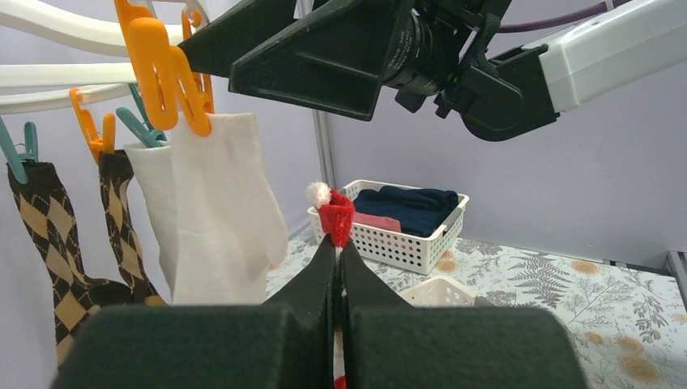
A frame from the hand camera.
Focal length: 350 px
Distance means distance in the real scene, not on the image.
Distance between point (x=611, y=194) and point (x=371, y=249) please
About 46.5 centimetres.
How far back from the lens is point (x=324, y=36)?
About 17.7 centimetres.
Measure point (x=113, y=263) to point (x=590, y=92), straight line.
About 62.2 centimetres.
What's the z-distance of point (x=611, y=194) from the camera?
About 65.0 centimetres.
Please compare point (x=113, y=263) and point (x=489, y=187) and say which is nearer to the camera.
Point (x=113, y=263).
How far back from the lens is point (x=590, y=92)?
About 25.5 centimetres.
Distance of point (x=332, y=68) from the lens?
About 18.6 centimetres.
